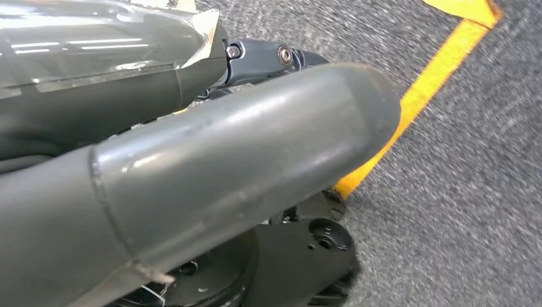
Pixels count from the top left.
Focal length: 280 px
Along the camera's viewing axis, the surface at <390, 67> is 22 in out.
